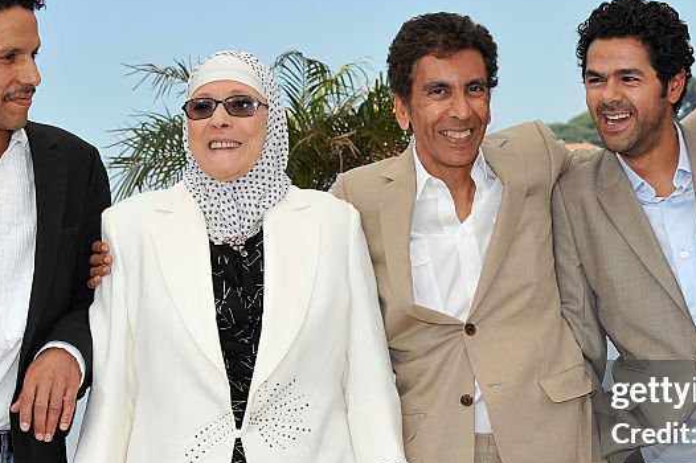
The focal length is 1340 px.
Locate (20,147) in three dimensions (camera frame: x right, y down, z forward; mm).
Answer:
(-684, -176, 2880)

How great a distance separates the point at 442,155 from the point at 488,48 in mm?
297

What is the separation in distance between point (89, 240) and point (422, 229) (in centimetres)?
73

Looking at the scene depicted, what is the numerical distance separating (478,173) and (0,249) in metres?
1.06

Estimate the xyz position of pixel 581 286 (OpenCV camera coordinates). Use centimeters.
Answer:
(53, 12, 300)

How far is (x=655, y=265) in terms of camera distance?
115 inches

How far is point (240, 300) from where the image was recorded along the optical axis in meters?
2.75

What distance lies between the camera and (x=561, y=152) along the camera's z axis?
3.19 metres

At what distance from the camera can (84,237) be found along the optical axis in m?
2.92

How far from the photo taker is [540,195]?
308 cm

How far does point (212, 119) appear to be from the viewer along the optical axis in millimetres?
2808

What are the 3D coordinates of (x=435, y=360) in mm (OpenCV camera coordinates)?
(192, 282, 2912)

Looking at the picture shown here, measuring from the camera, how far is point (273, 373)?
2.69m

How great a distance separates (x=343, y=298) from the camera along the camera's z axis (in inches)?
110

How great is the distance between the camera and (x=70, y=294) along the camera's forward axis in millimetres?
2860

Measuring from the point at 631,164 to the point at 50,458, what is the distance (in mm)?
1420

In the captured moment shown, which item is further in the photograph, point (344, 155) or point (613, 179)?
point (344, 155)

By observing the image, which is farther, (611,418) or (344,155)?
(344,155)

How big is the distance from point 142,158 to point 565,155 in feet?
18.6

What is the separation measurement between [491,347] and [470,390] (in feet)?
0.34

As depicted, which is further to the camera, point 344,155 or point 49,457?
point 344,155
